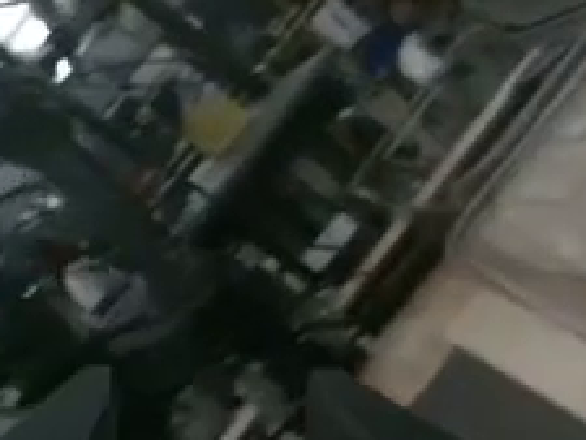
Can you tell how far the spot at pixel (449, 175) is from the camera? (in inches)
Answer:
33.3
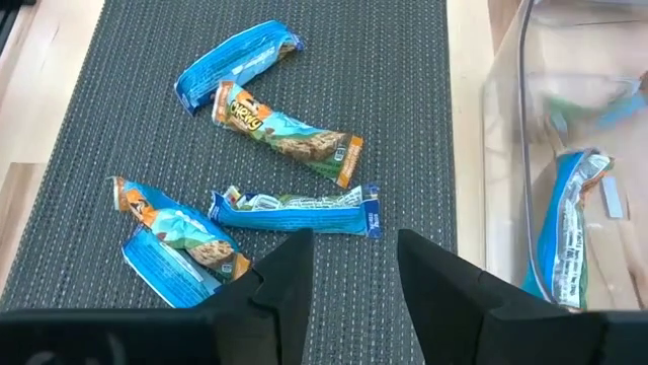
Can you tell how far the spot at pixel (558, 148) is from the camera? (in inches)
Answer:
10.7
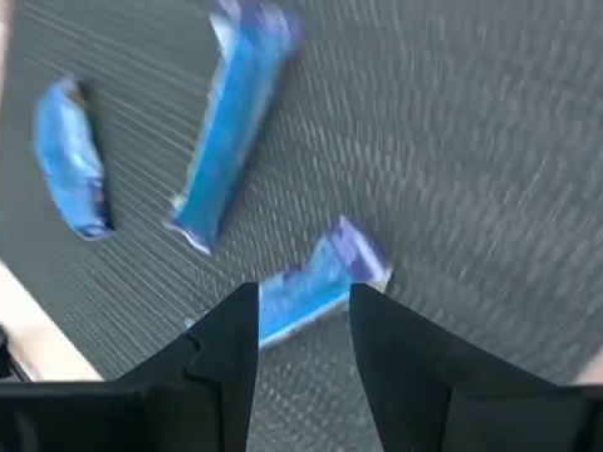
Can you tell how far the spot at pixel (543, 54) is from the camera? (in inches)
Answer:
6.2
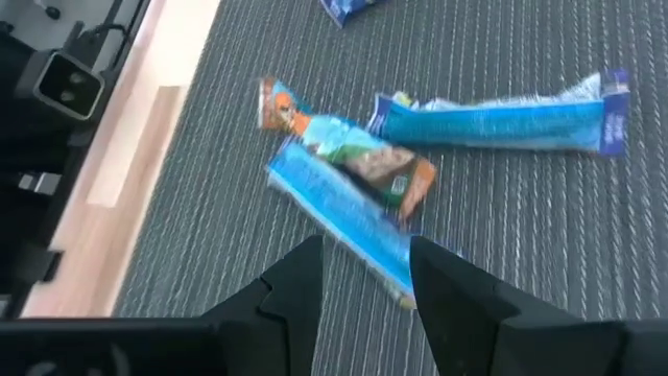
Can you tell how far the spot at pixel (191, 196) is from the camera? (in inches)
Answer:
9.7
